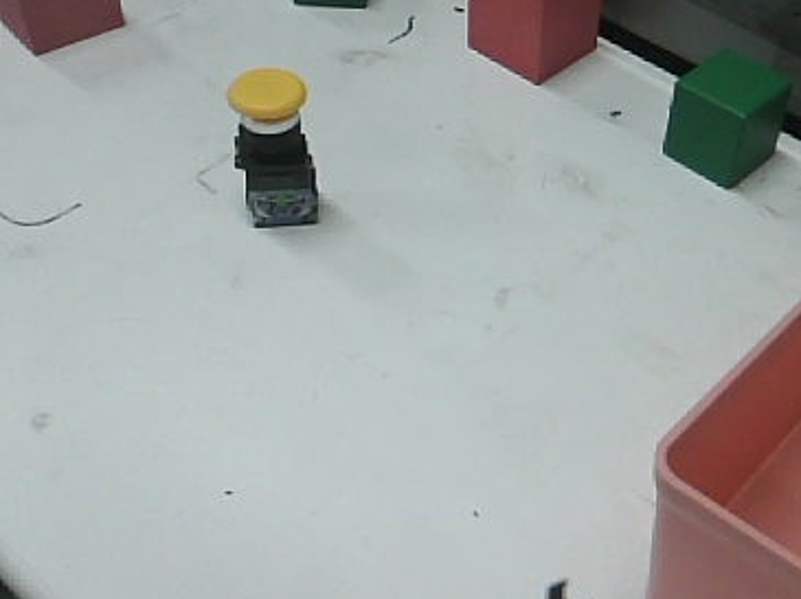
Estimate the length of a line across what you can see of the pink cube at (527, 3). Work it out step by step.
Actual span ≈ 7.9 cm
Endpoints: (471, 2), (600, 6)
Span in pixels = √((600 − 471)² + (6 − 2)²) = 129 px
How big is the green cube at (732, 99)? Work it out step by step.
Actual span ≈ 6.7 cm
Endpoints: (697, 171), (753, 59)
Span in pixels = √((753 − 697)² + (171 − 59)²) = 125 px
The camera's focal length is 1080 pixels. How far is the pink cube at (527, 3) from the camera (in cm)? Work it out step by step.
Distance = focal length × actual span / span in pixels = 1080 × 7.9 / 129 = 66.1 cm
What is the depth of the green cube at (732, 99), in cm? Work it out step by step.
Distance = focal length × actual span / span in pixels = 1080 × 6.7 / 125 = 57.9 cm
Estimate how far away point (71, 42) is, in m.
0.669
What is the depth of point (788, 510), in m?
0.474
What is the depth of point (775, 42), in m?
0.622
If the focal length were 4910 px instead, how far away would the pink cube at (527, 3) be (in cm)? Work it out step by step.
Distance = focal length × actual span / span in pixels = 4910 × 7.9 / 129 = 300.7 cm
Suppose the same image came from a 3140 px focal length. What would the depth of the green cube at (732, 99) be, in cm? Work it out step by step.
Distance = focal length × actual span / span in pixels = 3140 × 6.7 / 125 = 168.3 cm
